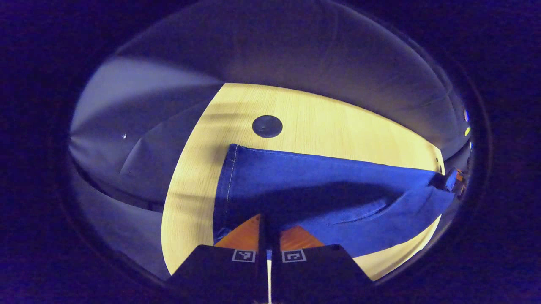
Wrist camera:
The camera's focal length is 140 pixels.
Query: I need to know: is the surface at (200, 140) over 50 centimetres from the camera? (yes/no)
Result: No
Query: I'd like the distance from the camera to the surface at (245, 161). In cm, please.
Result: About 19.9 centimetres
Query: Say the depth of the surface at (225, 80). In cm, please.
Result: About 26.1 centimetres
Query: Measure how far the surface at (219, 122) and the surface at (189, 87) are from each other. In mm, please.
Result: About 138 millimetres
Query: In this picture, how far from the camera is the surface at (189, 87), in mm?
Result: About 231 millimetres
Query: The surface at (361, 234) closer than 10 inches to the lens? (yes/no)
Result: Yes
